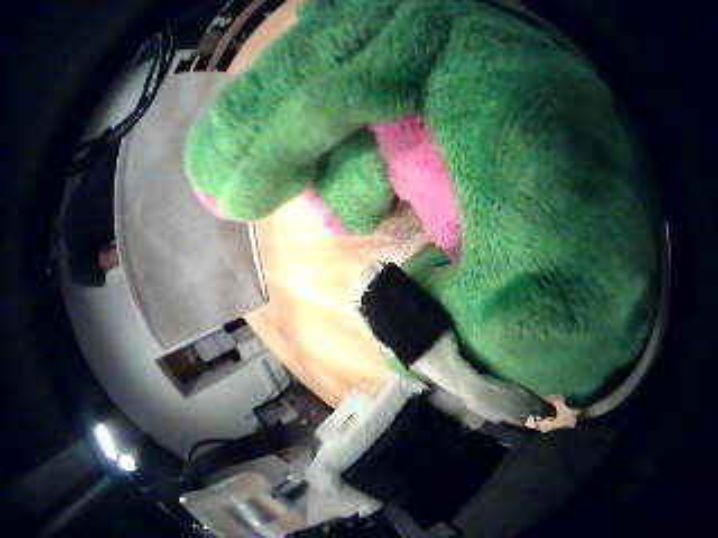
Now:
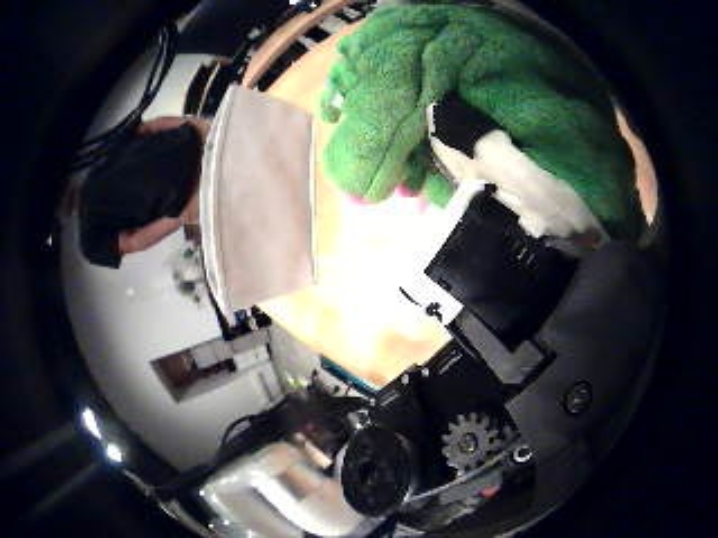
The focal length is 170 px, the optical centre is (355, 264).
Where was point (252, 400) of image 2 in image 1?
[258, 387]
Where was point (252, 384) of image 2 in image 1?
[258, 371]
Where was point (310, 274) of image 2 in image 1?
[258, 293]
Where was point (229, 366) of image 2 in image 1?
[234, 356]
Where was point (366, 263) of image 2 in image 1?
[311, 293]
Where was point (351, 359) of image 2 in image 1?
[321, 390]
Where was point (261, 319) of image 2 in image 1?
hidden
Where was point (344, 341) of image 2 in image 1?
[310, 373]
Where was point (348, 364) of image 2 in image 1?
[320, 393]
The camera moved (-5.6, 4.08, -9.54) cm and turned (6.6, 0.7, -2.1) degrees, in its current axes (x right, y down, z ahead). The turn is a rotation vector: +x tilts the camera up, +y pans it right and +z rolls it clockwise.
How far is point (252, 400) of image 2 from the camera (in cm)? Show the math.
In image 1: (258, 387)
Lens distortion: too large to triangulate
Depth by eye ~ 265.2 cm
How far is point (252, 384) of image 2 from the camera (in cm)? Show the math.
In image 1: (258, 371)
Lens distortion: too large to triangulate
Depth by eye ~ 271.4 cm
